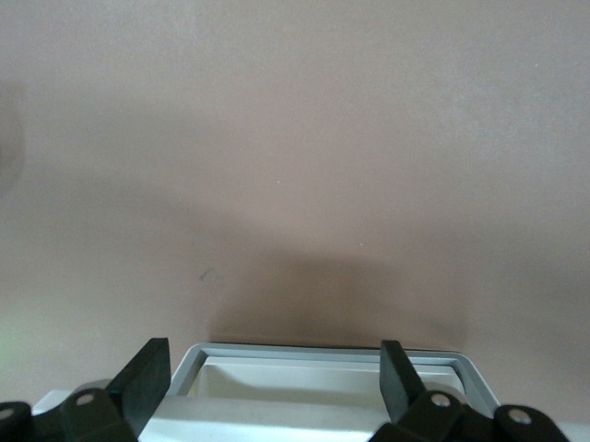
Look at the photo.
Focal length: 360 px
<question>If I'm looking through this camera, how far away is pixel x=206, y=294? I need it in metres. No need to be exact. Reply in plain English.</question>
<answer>The depth of pixel x=206, y=294 is 0.37 metres.</answer>
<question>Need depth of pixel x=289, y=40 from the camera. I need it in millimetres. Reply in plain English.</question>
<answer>The depth of pixel x=289, y=40 is 293 millimetres.</answer>
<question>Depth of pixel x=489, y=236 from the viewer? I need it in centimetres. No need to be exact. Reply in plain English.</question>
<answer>In camera coordinates, pixel x=489, y=236 has a depth of 32 centimetres.</answer>
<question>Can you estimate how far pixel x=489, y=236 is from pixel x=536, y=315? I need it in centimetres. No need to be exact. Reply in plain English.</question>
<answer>From pixel x=536, y=315 to pixel x=489, y=236 it is 10 centimetres.</answer>
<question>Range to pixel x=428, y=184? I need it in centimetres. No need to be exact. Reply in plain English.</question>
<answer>The distance from the camera to pixel x=428, y=184 is 32 centimetres.</answer>
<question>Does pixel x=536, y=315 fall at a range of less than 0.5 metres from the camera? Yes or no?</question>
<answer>yes</answer>
